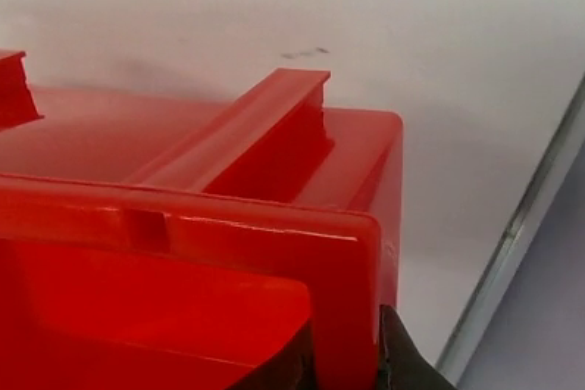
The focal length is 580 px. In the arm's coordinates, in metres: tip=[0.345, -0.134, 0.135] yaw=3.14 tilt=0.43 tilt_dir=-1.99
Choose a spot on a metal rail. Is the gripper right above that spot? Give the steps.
Metal rail: pixel (572, 128)
Spot straight below the gripper: (318, 158)
Gap right in the picture ≈ 0.121 m
Gap up in the picture ≈ 0.006 m
Picture right, in the arm's axes = (cos(yaw), sin(yaw)) = (cos(3.14), sin(3.14)) = (-1.000, 0.002)
Picture up, in the arm's axes = (-sin(yaw), cos(yaw)) = (-0.002, -1.000)
Move = gap right × picture right + gap up × picture up = 0.121 × (-1.000, 0.002) + 0.006 × (-0.002, -1.000) = (-0.121, -0.006) m
New position = tip + move = (0.345, -0.134) + (-0.121, -0.006) = (0.224, -0.140) m
Distance to move = √((-0.121)² + (-0.006)²) = 0.121 m
Lined up (within 0.02 m)? 0.121 ≥ 0.02, so no
